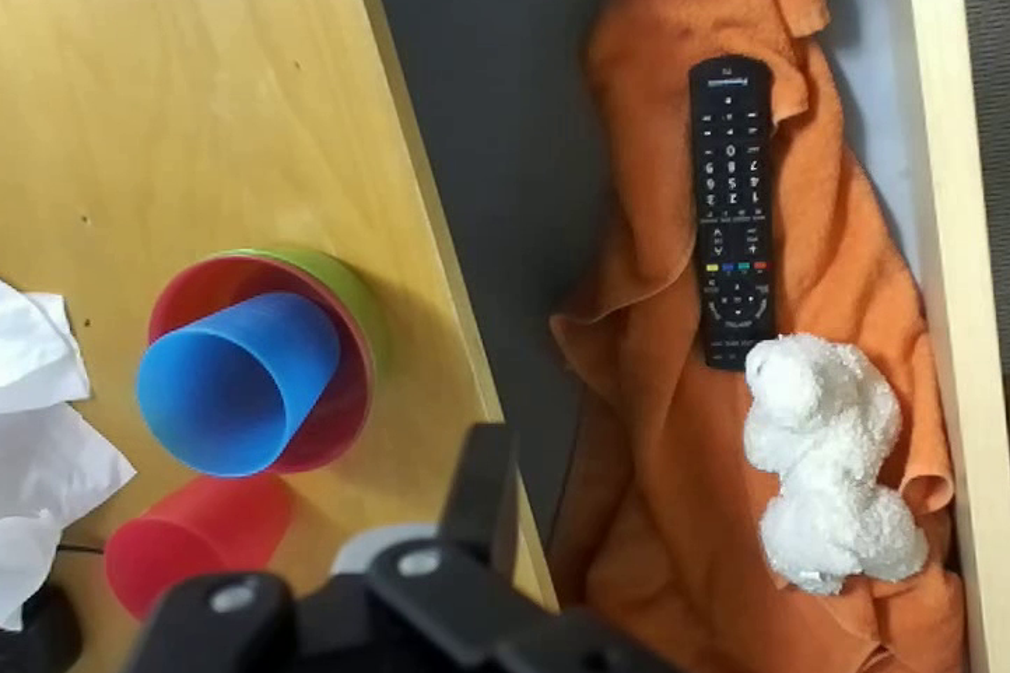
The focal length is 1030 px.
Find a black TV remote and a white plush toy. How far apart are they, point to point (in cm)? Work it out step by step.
Black TV remote: at (728, 81), depth ≈ 65.1 cm
White plush toy: at (820, 428), depth ≈ 66.1 cm
Gap in the image plane ≈ 22.9 cm
Depth gap = 66.1 - 65.1 = 1.0 cm
Distance = sqrt(gap in the image plane^2 + depth gap^2) = sqrt(22.9^2 + 1.0^2) = 22.9 cm
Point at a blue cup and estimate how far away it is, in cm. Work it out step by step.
Pixel: (235, 431)
Opposite edges: (150, 429), (338, 350)
Apparent size = sqrt((338 - 150)^2 + (429 - 350)^2) = 204 px
True size ≈ 9.4 cm
Depth = focal length * true size / apparent size = 1030 * 9.4 / 204 = 47.5 cm
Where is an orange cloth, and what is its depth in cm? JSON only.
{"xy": [665, 494], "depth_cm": 77.6}
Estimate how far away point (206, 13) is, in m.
0.51
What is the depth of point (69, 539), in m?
0.64
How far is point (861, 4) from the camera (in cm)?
65.9
